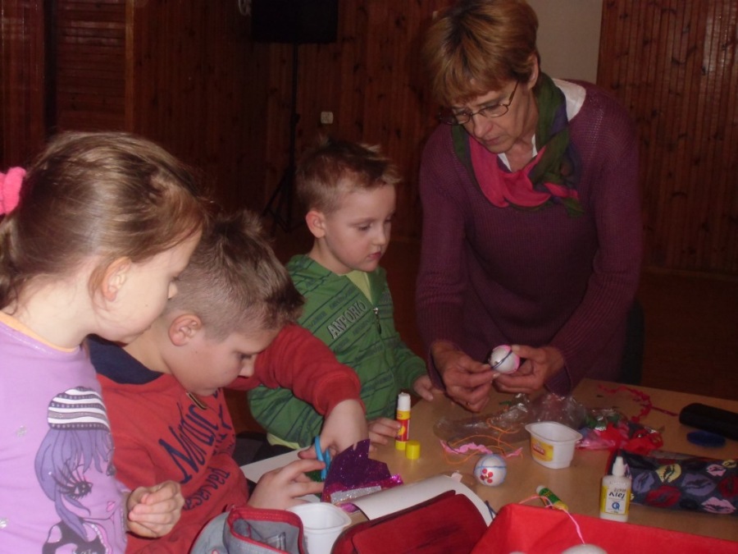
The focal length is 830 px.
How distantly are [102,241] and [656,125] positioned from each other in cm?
655

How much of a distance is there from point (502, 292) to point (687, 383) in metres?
2.77

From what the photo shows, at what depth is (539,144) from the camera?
194 cm

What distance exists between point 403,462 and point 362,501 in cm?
29

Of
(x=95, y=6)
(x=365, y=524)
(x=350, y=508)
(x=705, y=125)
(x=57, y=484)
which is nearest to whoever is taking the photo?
(x=57, y=484)

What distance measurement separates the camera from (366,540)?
1088 mm

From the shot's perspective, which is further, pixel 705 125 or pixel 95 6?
pixel 705 125

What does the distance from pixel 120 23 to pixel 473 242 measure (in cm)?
396

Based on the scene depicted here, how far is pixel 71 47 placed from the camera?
204 inches

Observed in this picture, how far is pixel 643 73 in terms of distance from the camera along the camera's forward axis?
267 inches

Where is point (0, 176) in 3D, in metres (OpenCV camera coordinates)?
(-0.45, -0.12, 1.01)

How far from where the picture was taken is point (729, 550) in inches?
44.4

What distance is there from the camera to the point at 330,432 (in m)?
1.59

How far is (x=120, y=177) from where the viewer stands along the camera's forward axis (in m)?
1.00

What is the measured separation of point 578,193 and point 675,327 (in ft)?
13.0

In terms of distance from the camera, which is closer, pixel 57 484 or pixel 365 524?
pixel 57 484

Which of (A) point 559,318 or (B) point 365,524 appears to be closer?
(B) point 365,524

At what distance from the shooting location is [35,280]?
3.20ft

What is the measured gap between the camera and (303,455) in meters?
1.52

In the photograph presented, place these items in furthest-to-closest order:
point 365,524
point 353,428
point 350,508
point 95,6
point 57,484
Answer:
point 95,6, point 353,428, point 350,508, point 365,524, point 57,484

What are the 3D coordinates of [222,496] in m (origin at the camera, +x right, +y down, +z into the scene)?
(-0.26, 0.39, 1.47)

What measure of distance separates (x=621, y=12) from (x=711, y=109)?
107 centimetres

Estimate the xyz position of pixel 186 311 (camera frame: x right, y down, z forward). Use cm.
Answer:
(-31, 6, 139)
